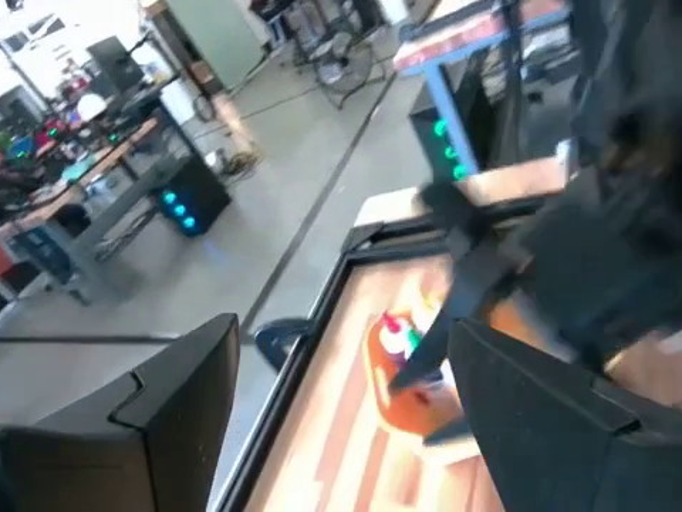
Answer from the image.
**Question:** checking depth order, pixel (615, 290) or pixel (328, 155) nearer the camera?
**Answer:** Pixel (615, 290).

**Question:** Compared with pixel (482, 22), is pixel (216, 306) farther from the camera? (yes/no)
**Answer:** Yes.

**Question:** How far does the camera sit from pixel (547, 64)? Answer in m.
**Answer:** 2.30m.

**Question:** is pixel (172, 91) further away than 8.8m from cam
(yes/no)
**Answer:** No.

